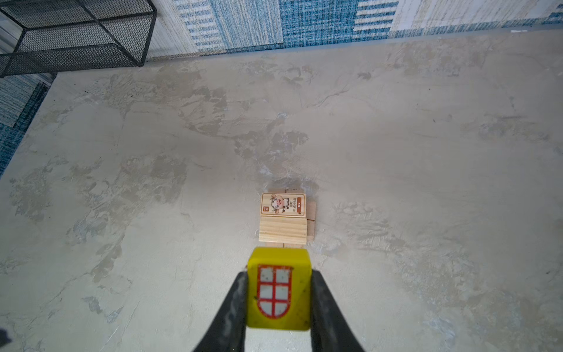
please estimate depth for the point at (271,128)
(in cm) No need to be exact.
Answer:
35 cm.
Tell me the distance between the camera and the point at (346,190). (in cm) No need to be exact.
Answer:
29 cm.
Where along the depth axis is the point at (512,147), counting from the camera in cm? No need to be exact.
Answer:
28 cm.
Give the depth of the point at (392,334) relative to the camera. (in cm) No need to be exact.
Answer:
23 cm.
please estimate depth for the point at (261,122)
(in cm) No need to be exact.
Answer:
36 cm.
What is the true 3D distance from the point at (466,61) to the point at (512,147) in cm? No need to be exact.
Answer:
15 cm.
I want to know how far the point at (155,131) is from the camera. (in cm) No need to be exact.
Answer:
39 cm.
what is distance between the point at (155,131) and the point at (346,190)
(in cm) No need to be exact.
Answer:
37 cm.
